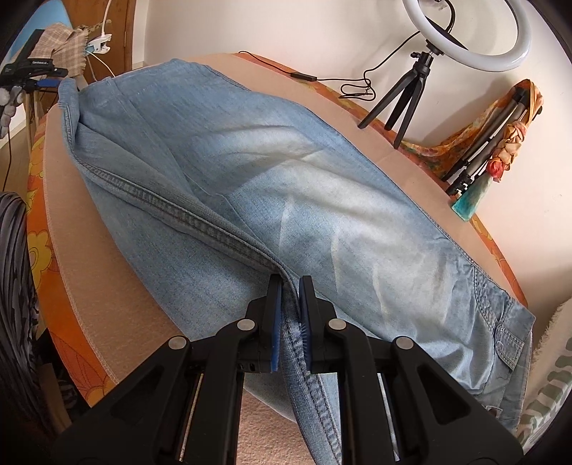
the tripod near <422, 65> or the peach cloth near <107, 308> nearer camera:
the peach cloth
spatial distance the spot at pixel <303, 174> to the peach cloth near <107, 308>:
21.5 cm
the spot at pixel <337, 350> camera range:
6.7 cm
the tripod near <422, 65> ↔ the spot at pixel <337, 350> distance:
42.8 cm
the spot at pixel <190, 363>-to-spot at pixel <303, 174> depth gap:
16.2 cm
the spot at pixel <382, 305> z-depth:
17.4 cm
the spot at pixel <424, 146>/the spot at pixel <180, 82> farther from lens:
the spot at pixel <424, 146>
